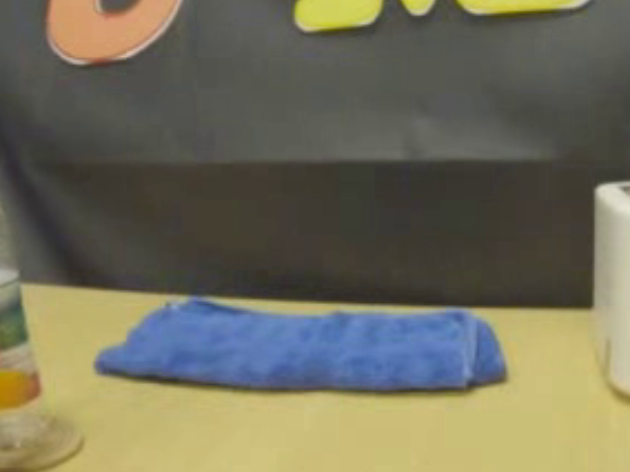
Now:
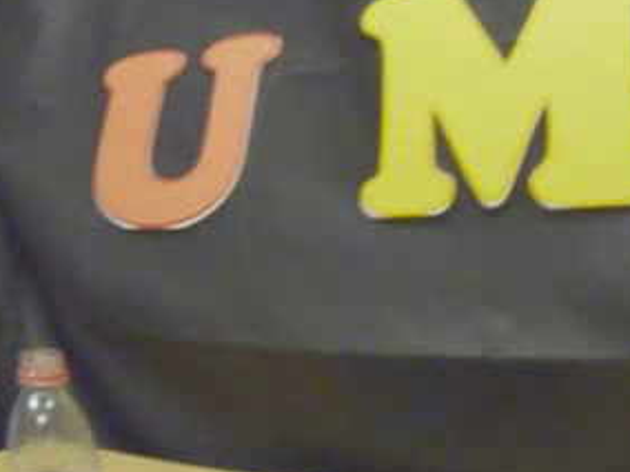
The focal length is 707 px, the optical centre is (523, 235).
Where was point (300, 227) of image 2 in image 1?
[237, 47]
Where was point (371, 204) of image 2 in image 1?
[304, 19]
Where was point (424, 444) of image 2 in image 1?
[353, 257]
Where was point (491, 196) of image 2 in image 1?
[417, 4]
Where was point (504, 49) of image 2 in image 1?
out of view
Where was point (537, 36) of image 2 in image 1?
out of view
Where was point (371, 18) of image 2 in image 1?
out of view
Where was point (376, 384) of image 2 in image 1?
[306, 198]
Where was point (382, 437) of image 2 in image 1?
[313, 252]
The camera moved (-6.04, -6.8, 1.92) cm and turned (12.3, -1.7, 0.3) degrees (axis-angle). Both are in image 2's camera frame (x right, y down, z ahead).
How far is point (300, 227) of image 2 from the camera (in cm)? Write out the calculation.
Same point in image 1: (237, 47)
Lens distortion: too large to triangulate
Depth by eye ≈ 82.7 cm
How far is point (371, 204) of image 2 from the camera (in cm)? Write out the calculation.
Same point in image 1: (304, 19)
Lens distortion: too large to triangulate
Depth by eye ≈ 81.3 cm
